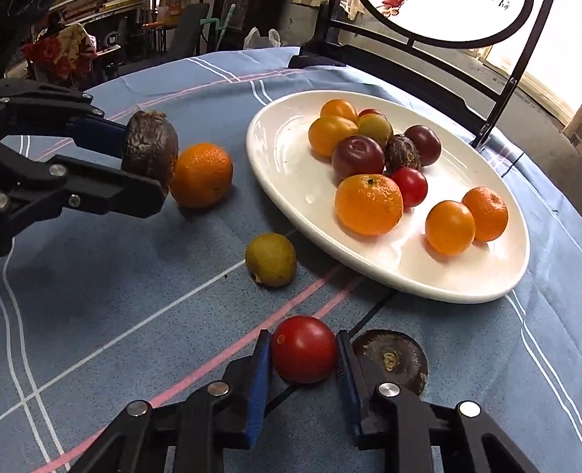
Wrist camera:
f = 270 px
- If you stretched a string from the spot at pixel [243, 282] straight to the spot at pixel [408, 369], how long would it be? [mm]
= 98
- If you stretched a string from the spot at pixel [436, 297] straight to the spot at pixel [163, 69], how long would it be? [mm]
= 501
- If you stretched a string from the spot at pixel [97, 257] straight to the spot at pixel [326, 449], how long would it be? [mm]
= 170
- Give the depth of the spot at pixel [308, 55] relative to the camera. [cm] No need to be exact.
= 44
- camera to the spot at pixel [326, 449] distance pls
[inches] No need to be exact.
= 4
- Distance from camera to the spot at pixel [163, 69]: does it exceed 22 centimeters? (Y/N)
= Y
